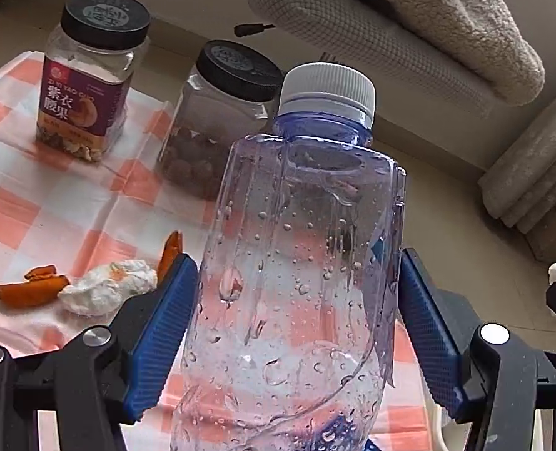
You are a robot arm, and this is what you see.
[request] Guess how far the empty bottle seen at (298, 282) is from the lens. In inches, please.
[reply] 3.9 in
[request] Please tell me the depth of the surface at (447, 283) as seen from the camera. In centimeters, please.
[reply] 102.3 cm
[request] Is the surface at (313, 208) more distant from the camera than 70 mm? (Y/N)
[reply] Y
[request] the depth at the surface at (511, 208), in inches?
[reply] 52.5 in
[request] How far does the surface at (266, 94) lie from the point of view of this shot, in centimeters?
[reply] 37.1 cm
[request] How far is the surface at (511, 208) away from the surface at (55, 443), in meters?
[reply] 1.573 m
